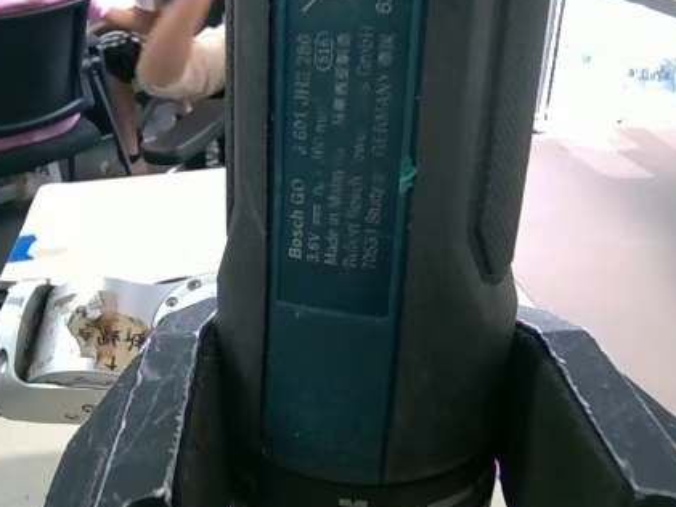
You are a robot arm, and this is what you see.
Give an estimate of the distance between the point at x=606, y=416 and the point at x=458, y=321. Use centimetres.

1.7 centimetres

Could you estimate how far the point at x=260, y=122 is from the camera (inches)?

2.5 inches

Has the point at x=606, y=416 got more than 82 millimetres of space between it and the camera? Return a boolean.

false

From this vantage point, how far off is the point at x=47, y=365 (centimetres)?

23.1 centimetres

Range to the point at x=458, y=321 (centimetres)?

6.9 centimetres

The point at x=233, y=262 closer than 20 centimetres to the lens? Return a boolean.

true

